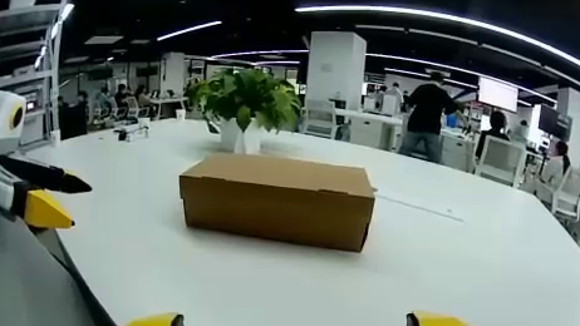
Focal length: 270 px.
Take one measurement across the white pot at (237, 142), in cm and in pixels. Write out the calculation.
Physical span ≈ 14.0 cm
Edge pixels: (221, 135), (261, 138)
Span in the image = sqrt((261 - 221)^2 + (138 - 135)^2) = 40 px
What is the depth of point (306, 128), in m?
3.668
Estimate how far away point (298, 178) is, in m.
0.407
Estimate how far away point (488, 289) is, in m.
0.304
